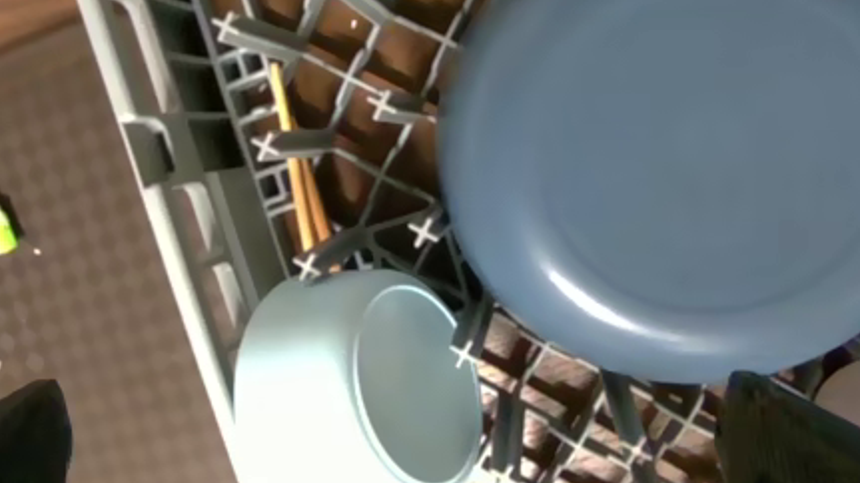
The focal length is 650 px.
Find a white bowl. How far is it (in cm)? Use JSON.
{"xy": [358, 394], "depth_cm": 23.1}
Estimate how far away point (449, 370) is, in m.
0.27
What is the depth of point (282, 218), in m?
0.36
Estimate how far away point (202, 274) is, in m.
0.29
